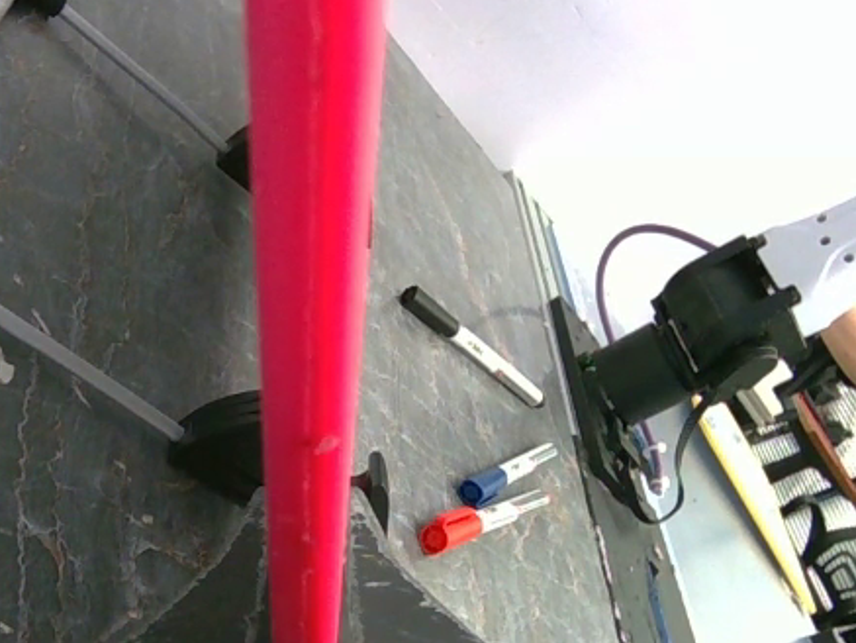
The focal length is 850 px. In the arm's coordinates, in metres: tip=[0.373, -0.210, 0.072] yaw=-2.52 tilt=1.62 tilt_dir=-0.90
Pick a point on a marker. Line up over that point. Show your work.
Marker: pixel (422, 304)
Spot straight below the gripper: (75, 637)
Offset right in the picture ~ 0.160 m
Offset up in the picture ~ 0.248 m
Picture right, in the arm's axes = (cos(yaw), sin(yaw)) = (cos(-2.52), sin(-2.52)) = (-0.813, -0.582)
Picture up, in the arm's axes = (-sin(yaw), cos(yaw)) = (0.582, -0.813)
Move = offset right * picture right + offset up * picture up = 0.160 * (-0.813, -0.582) + 0.248 * (0.582, -0.813) = (0.014, -0.295) m
Goal = tip + move = (0.373, -0.210) + (0.014, -0.295) = (0.387, -0.505) m
Distance to move = sqrt(0.014**2 + (-0.295)**2) = 0.295 m
Lined up before moving (within 0.02 m)? 0.295 >= 0.02, so no
